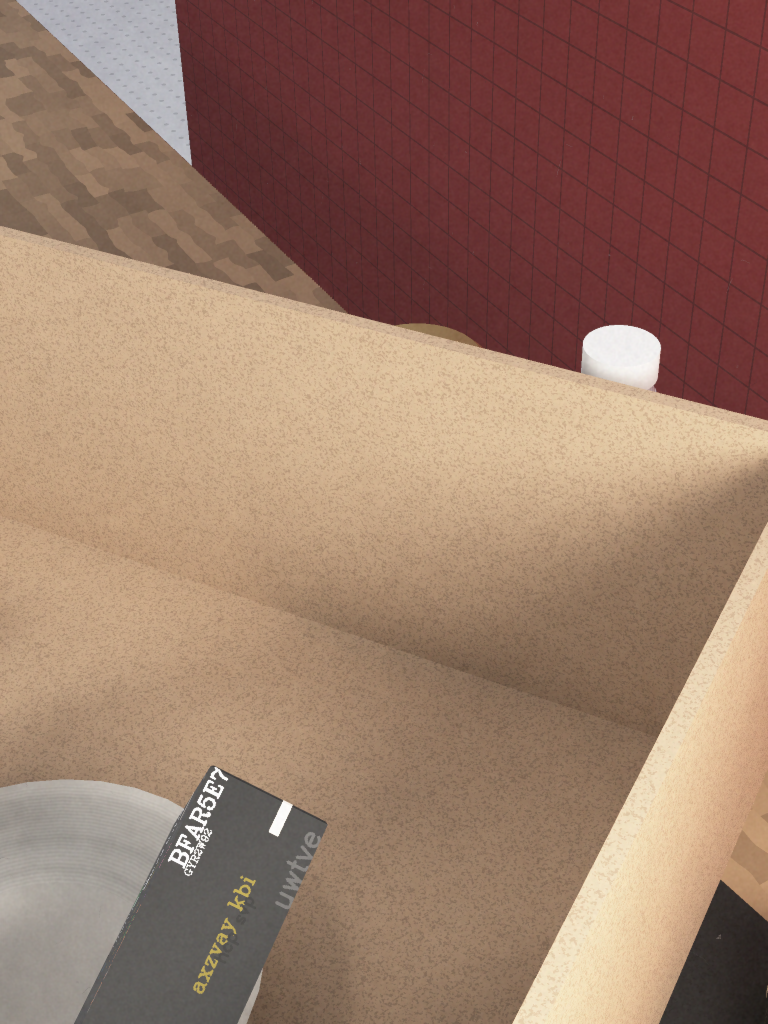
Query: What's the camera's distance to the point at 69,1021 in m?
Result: Approx. 0.565 meters
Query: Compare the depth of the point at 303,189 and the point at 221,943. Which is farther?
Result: The point at 303,189
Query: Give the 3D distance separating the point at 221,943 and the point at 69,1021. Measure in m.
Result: Approx. 0.150 meters
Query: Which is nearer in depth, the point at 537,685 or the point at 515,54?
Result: The point at 537,685
